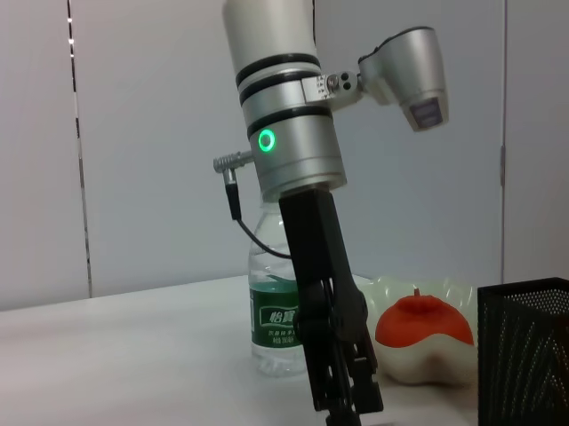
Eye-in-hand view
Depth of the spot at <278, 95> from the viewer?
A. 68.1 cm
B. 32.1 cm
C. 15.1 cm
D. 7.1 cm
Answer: B. 32.1 cm
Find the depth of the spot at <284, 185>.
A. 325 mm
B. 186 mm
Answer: A. 325 mm
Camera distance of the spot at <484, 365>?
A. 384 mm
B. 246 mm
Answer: A. 384 mm
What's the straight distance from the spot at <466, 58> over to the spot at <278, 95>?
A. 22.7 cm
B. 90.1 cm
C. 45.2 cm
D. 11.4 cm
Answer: C. 45.2 cm
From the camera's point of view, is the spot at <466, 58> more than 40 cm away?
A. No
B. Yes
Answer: B. Yes
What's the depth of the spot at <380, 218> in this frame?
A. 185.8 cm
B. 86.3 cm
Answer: B. 86.3 cm
